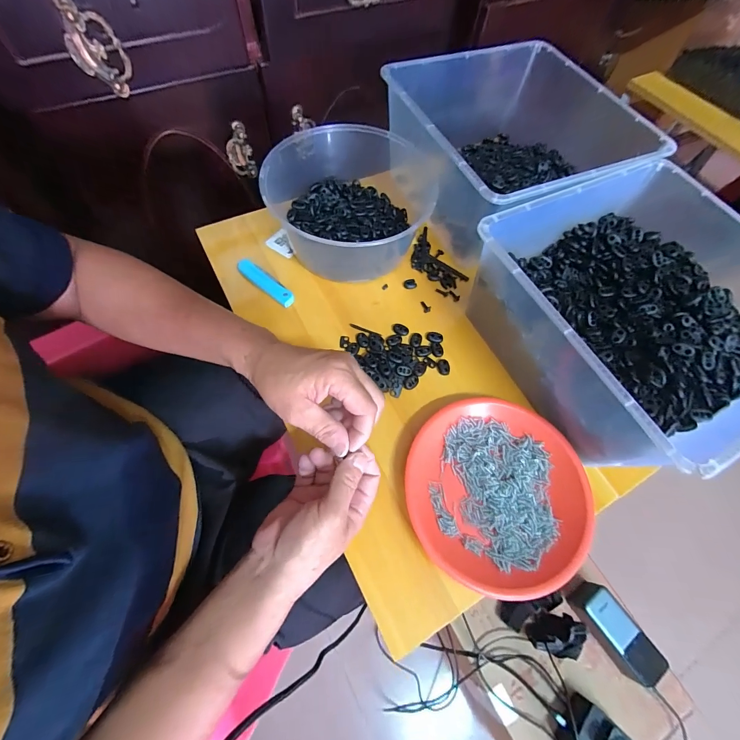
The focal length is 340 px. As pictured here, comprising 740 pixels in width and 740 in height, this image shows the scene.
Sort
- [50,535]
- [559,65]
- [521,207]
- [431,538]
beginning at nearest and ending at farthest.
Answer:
[50,535], [431,538], [521,207], [559,65]

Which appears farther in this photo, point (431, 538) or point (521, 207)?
point (521, 207)

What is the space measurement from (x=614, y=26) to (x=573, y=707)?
129.9 cm

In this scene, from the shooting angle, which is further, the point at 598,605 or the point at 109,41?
the point at 598,605

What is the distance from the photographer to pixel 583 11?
0.647 m

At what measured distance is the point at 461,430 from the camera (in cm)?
39.7

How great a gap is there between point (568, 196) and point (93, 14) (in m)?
0.550

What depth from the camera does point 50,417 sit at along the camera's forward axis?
23.0cm

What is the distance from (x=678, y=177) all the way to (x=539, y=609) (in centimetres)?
64.0

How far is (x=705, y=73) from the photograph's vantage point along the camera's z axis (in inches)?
31.05

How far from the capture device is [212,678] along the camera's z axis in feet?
0.823

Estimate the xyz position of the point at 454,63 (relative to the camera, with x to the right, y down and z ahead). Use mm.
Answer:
(127, -464, 516)

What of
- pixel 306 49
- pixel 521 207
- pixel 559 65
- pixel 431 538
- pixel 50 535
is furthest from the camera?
pixel 559 65

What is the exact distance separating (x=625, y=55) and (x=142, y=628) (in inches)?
83.75

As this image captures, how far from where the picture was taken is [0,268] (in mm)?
249

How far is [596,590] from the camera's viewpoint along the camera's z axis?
1.810ft

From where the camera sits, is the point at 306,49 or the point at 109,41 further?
the point at 306,49

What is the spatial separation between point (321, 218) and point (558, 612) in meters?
0.722

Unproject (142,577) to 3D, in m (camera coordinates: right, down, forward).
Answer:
(-0.192, 0.175, 0.287)

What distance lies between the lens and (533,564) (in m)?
0.340

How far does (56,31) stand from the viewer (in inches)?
14.08

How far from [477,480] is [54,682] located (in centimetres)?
35.8

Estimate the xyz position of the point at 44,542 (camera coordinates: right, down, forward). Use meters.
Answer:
(-0.194, 0.103, 0.204)
